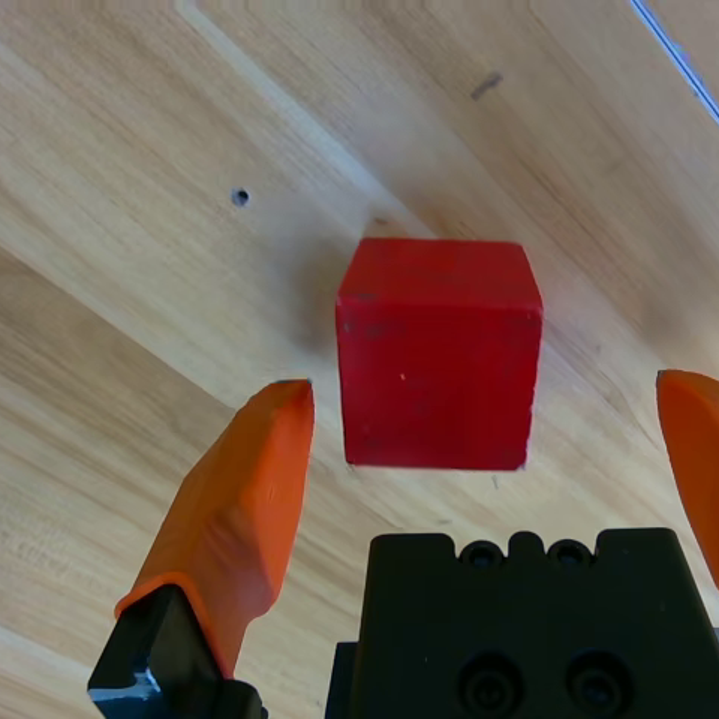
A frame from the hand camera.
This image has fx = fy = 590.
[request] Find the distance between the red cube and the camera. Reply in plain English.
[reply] The red cube sits about 0.116 m away.
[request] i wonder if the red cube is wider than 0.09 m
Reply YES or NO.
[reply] NO
